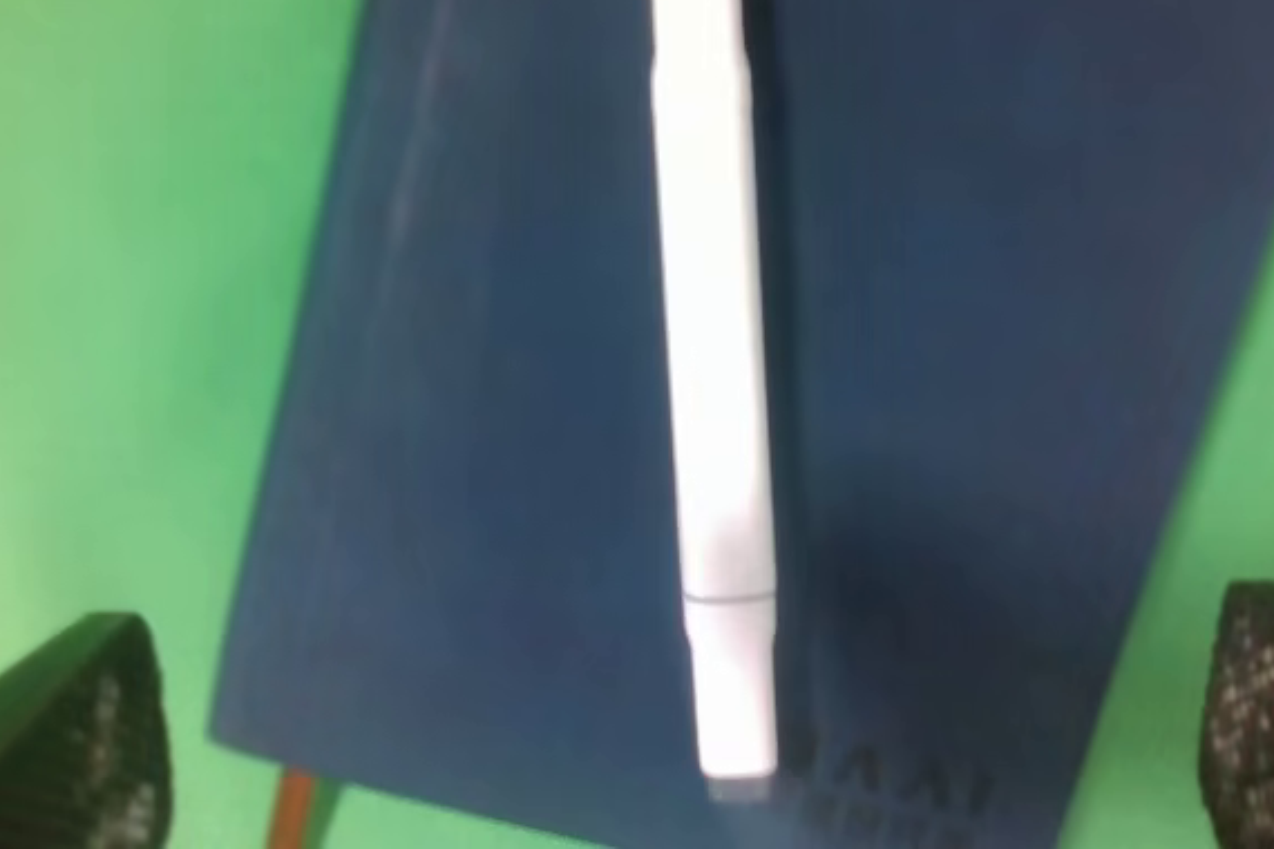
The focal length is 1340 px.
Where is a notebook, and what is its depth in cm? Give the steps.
Location: (1047, 5)
Edge pixels: (332, 172), (1223, 366)
Span in pixels = √((1223 - 332)² + (366 - 172)²) = 912 px
Actual span ≈ 16.3 cm
Distance from the camera = focal length × actual span / span in pixels = 1340 × 16.3 / 912 = 23.9 cm
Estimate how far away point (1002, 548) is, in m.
0.248
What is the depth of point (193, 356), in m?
0.262
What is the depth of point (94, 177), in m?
0.257
